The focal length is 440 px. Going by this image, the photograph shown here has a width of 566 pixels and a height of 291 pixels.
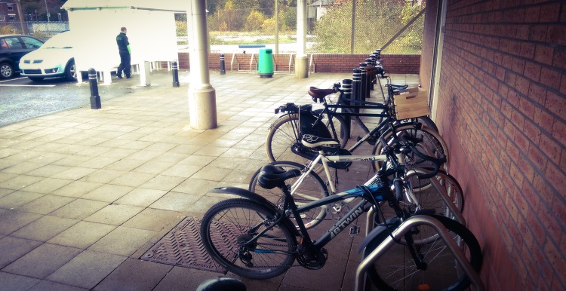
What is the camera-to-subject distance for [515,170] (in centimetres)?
229

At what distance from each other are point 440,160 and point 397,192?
1.51 feet

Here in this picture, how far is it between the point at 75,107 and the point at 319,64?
8774 millimetres

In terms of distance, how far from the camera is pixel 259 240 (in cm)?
318

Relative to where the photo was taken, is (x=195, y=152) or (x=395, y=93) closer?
(x=395, y=93)

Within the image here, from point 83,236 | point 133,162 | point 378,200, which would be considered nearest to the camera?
point 378,200

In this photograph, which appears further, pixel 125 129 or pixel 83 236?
pixel 125 129

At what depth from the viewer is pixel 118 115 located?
8.80 m

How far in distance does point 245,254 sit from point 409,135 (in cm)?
198

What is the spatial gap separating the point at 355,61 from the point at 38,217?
12.7 metres

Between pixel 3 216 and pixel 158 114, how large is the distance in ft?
15.8

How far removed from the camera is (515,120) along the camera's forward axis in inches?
93.5

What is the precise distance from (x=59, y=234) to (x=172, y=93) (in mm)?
8071

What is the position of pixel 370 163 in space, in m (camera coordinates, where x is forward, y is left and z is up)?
(5.53, -1.10, -0.23)

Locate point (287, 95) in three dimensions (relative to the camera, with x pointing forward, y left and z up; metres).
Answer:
(11.01, -0.12, 1.27)

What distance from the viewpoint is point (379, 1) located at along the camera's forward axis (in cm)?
1586

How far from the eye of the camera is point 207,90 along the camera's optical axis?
291 inches

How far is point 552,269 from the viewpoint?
1.71m

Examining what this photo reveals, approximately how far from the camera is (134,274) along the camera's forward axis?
10.6ft

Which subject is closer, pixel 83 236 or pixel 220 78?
pixel 83 236

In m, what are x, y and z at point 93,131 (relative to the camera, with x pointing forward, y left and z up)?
(7.55, 3.28, 0.24)

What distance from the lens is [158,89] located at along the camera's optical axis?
1229cm

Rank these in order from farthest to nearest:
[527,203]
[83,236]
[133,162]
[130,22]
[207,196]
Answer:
[130,22], [133,162], [207,196], [83,236], [527,203]
